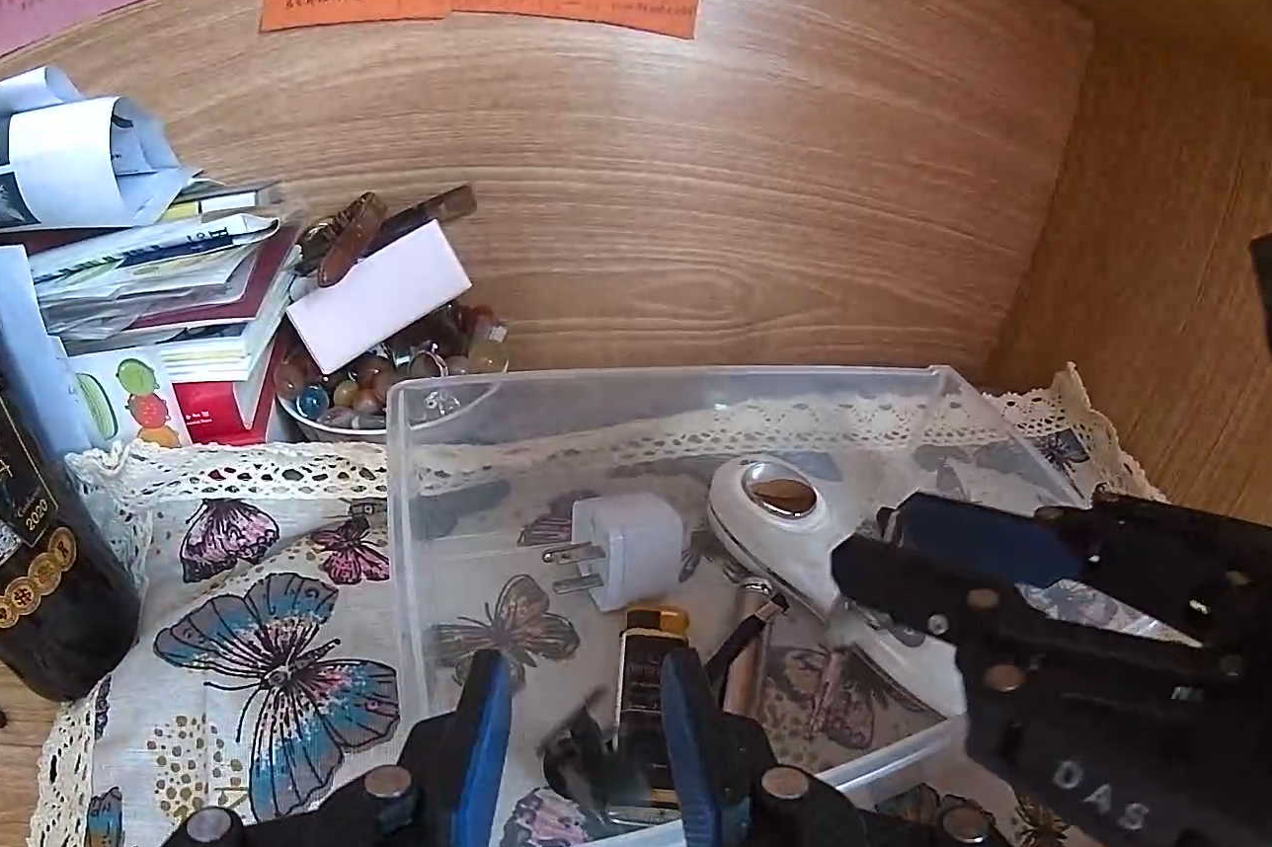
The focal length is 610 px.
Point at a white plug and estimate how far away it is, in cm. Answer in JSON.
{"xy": [622, 544], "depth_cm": 20.3}
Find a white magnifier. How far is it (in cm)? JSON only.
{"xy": [771, 520], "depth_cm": 22.1}
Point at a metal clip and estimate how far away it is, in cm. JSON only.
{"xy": [751, 656], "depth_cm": 19.9}
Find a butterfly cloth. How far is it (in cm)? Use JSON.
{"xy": [272, 667], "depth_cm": 18.3}
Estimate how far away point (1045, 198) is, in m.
0.319
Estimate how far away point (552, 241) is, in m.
0.298
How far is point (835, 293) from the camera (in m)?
0.360
